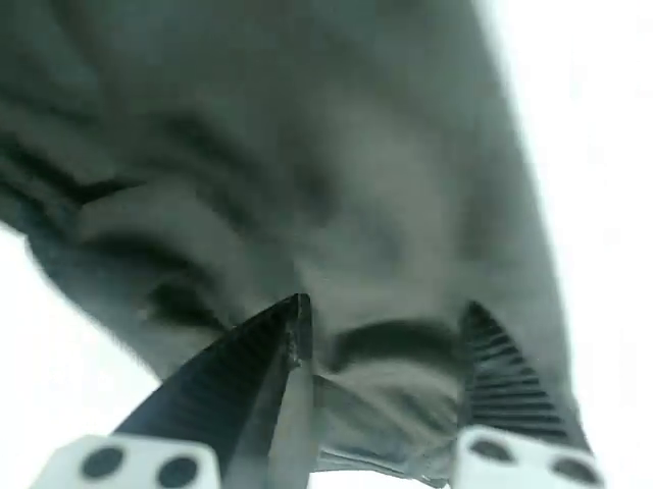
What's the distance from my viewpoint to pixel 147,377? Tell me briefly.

The camera is 18.3 cm from pixel 147,377.

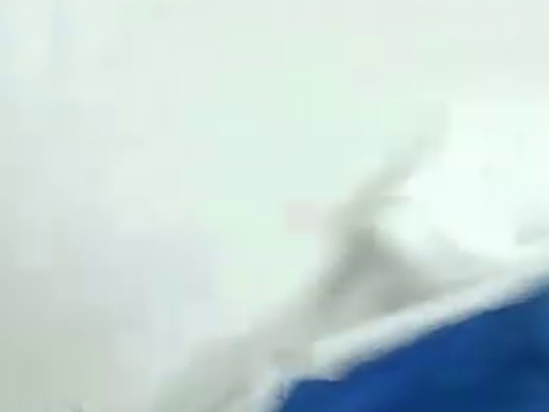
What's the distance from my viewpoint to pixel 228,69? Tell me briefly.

The camera is 37.2 cm from pixel 228,69.

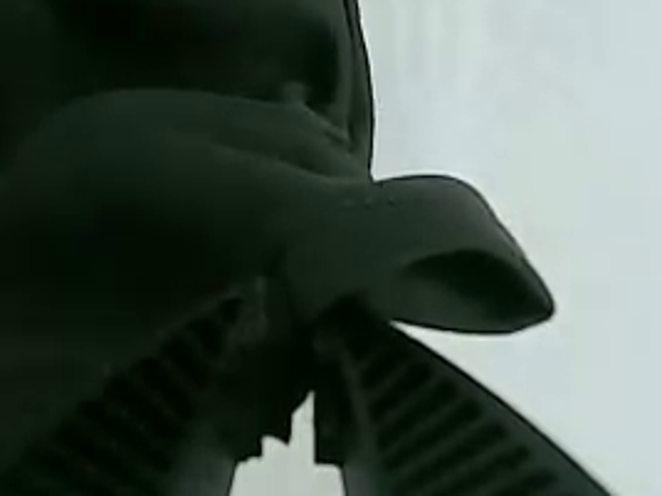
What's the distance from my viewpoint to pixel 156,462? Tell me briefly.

The camera is 10.3 cm from pixel 156,462.

